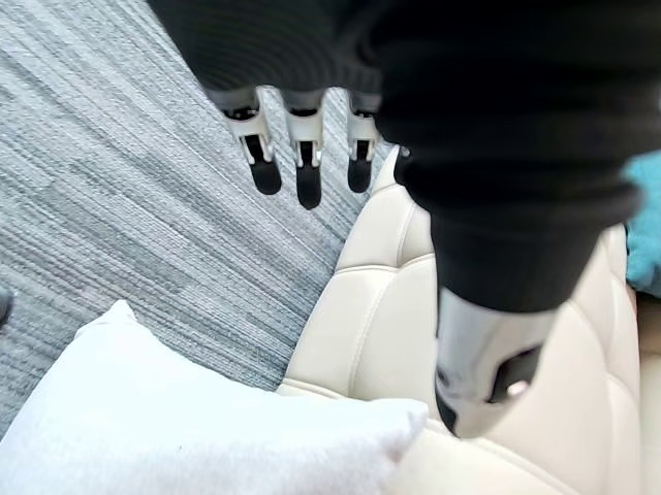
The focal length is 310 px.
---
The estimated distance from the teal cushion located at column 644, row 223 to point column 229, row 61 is 83.0 centimeters.
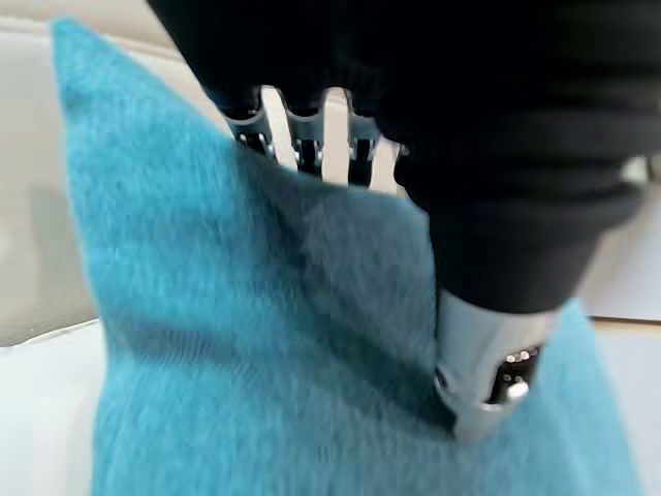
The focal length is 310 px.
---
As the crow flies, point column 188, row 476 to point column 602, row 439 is 15.2 centimeters.
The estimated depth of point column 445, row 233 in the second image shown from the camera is 6.9 centimeters.
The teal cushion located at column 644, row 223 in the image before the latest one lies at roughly 61.6 centimeters from the camera.
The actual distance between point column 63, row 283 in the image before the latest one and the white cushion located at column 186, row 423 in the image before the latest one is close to 25.3 centimeters.
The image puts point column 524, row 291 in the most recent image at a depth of 6.7 centimeters.
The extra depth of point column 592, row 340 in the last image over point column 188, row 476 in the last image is 3.4 centimeters.
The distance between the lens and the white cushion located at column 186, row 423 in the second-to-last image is 21.8 centimeters.
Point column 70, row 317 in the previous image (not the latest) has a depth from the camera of 34.7 centimeters.
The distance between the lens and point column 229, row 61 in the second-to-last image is 7.1 centimeters.
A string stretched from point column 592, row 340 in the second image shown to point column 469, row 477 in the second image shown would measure 8.4 centimeters.
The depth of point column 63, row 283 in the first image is 34.8 centimeters.
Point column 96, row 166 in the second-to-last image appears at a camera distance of 38.8 centimeters.
